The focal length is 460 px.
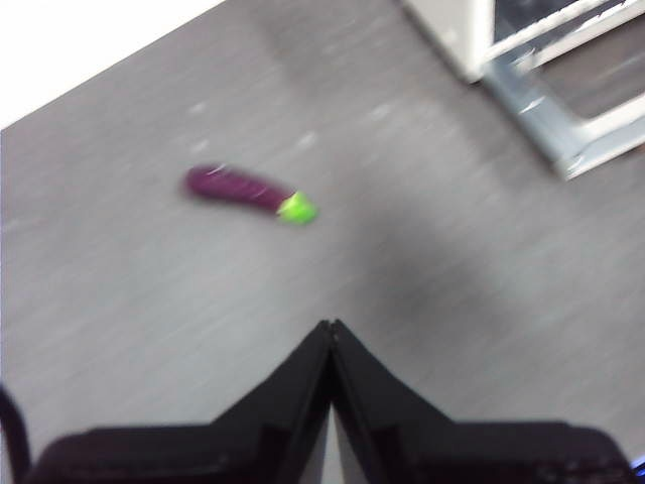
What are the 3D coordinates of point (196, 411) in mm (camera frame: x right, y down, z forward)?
(-129, 163, 443)

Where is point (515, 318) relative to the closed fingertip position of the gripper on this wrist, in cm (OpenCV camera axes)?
(16.1, 3.6, 27.7)

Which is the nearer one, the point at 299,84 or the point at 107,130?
the point at 299,84

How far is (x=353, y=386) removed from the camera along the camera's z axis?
0.297 ft

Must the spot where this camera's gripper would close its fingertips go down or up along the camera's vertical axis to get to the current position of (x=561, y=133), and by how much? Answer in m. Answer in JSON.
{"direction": "up", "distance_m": 0.129}

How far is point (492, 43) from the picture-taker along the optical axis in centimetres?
47.6

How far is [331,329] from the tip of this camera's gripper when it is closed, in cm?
0.6

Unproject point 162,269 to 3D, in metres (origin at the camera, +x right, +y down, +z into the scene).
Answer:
(-0.194, 0.031, 0.531)

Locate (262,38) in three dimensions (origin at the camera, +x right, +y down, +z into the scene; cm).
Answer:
(-9.9, -29.9, 67.5)

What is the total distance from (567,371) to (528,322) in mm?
48

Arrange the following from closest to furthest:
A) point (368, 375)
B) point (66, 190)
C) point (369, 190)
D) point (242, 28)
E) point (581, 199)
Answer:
point (368, 375), point (581, 199), point (369, 190), point (66, 190), point (242, 28)

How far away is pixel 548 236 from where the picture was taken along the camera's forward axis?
1.395 ft

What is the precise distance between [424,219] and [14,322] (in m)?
0.502

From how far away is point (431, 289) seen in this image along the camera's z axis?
433mm

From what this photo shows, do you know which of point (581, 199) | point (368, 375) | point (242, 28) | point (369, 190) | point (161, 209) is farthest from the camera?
point (242, 28)

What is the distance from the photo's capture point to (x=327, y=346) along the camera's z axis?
11.0 cm

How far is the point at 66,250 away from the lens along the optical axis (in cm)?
58.8

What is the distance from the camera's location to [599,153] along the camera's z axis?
1.309 ft

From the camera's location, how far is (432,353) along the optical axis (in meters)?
0.406

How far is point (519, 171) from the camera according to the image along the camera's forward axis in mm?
463

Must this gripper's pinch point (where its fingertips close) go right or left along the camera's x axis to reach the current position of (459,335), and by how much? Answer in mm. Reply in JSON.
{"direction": "right", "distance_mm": 114}

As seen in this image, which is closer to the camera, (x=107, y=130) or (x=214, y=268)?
(x=214, y=268)

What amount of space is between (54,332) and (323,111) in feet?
1.353

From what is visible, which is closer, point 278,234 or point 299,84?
point 278,234

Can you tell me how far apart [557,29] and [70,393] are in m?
0.640

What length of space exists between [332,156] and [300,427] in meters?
0.477

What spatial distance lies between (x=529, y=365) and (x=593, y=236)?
133mm
